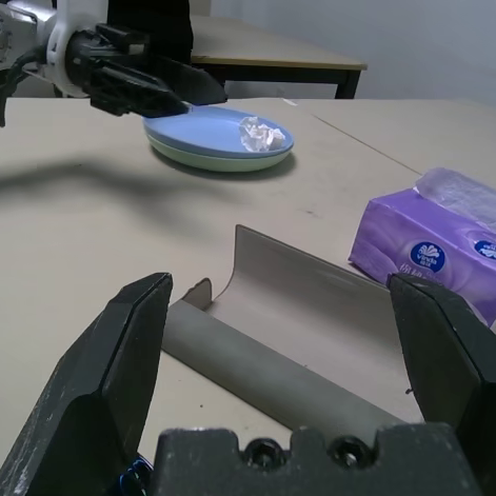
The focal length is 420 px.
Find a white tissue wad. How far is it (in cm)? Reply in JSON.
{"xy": [262, 133], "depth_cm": 49.4}
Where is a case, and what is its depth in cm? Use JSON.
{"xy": [273, 316], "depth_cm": 28.7}
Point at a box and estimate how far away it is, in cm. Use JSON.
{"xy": [452, 258], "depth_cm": 28.0}
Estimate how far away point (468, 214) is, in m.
0.31
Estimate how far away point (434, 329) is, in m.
0.10
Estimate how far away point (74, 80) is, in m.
0.34
